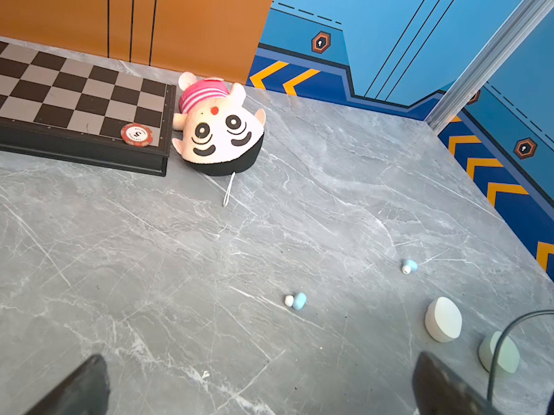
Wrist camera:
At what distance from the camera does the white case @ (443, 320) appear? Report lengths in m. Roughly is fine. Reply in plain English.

It's 0.44 metres away.

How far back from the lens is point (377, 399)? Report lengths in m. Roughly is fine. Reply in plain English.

It's about 0.36 metres away.

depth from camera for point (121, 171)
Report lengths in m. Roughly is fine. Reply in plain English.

Roughly 0.41 metres from the viewpoint.

